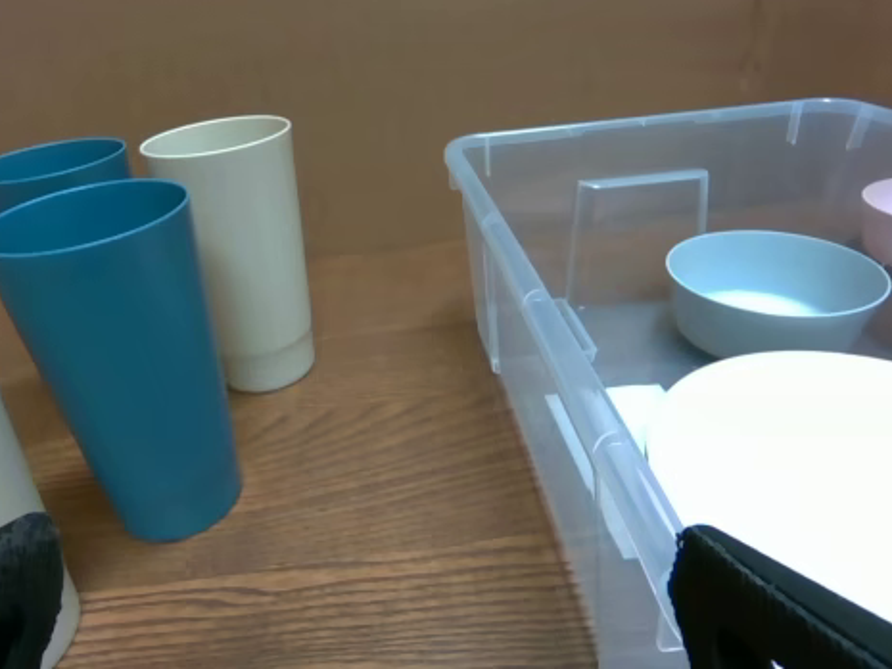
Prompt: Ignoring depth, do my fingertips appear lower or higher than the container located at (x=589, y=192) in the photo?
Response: lower

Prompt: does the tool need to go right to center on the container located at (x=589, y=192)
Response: yes

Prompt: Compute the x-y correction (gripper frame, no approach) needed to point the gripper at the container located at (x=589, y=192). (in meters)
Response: right: 0.152 meters / down: 0.036 meters

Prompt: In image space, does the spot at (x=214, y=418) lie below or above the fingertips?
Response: above

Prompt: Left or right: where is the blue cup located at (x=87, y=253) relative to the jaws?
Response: left

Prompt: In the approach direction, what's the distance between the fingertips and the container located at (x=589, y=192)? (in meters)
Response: ~0.362 meters

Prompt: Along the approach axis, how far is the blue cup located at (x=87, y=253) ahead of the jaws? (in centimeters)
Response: ~14.8 centimeters

